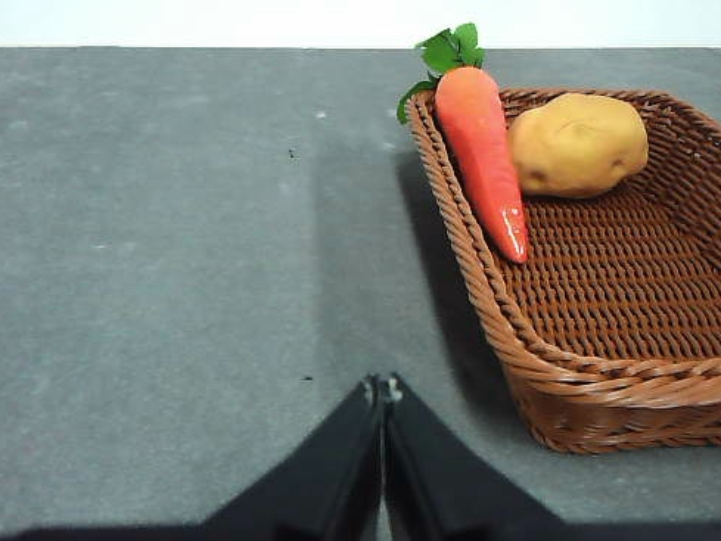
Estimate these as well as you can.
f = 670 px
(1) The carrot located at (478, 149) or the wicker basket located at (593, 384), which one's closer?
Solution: wicker basket
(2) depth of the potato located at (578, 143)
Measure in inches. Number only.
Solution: 15.8
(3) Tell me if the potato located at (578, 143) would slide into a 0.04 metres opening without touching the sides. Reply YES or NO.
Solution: NO
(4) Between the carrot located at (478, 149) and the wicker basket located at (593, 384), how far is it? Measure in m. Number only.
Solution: 0.203
